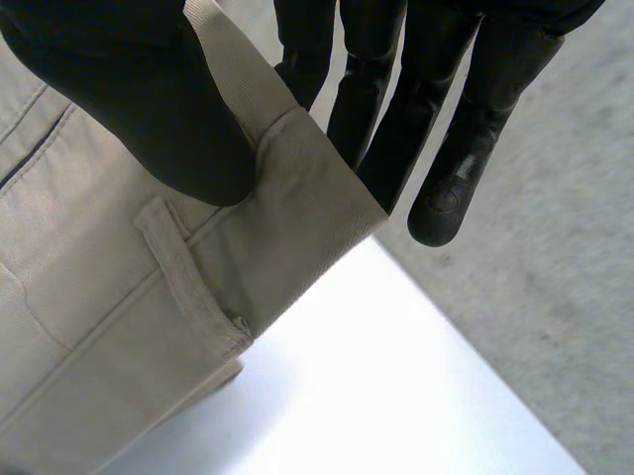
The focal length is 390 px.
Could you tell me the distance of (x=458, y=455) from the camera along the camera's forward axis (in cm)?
44.7

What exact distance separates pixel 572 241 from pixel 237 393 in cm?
55.7

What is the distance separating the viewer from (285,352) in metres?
0.393

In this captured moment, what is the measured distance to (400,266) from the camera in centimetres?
74.8

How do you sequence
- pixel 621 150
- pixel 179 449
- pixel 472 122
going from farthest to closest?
pixel 621 150 > pixel 179 449 > pixel 472 122

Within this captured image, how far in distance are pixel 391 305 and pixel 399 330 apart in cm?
4.9

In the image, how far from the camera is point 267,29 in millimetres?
841

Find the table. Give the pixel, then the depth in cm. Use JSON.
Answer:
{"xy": [375, 397], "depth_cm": 43.0}

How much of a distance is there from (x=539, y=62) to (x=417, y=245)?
2.146ft

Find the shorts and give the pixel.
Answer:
[99, 308]

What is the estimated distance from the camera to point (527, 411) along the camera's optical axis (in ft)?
2.151

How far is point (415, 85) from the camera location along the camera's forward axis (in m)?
0.118

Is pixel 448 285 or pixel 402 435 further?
pixel 448 285

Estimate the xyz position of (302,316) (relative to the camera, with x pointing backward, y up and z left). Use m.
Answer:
(-0.452, -0.095, 0.013)

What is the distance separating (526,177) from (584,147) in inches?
3.44

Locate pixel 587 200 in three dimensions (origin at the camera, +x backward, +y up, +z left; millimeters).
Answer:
(-587, 51, -416)

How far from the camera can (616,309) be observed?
0.583m

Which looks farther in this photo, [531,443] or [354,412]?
[531,443]

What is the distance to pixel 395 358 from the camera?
1.667 ft
